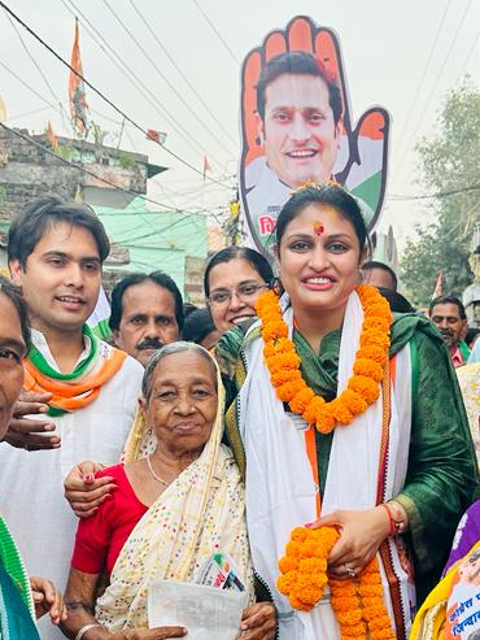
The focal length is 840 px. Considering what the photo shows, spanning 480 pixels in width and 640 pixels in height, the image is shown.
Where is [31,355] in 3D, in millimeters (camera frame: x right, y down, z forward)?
(-667, 119, 2738)

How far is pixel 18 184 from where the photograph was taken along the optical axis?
23260 millimetres

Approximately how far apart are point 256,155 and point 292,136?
198mm

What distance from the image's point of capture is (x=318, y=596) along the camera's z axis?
82.5 inches

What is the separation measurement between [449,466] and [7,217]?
19.9 metres

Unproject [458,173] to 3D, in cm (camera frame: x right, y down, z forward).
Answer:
(732, -482, 2864)

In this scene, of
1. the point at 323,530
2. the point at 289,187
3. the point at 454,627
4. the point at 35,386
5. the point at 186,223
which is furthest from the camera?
the point at 186,223

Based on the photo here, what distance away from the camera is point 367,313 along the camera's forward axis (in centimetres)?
250

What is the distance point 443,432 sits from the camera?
2.37 meters

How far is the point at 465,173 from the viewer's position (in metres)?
28.4

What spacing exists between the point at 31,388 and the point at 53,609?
89 centimetres

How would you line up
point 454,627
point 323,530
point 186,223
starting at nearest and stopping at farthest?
point 454,627, point 323,530, point 186,223

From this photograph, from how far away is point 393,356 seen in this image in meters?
2.42

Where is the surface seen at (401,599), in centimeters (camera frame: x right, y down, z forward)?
(45, 77, 222)

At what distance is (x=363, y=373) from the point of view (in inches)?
92.2

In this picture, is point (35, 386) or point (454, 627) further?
point (35, 386)

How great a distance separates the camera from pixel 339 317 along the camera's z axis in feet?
8.35

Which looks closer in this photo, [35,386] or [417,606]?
[417,606]

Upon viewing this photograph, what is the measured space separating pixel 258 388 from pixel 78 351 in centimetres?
75

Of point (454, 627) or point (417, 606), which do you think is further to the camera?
point (417, 606)

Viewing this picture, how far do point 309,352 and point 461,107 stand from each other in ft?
96.8

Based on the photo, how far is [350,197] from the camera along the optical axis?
8.25 ft

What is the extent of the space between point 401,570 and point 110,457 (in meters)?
1.04
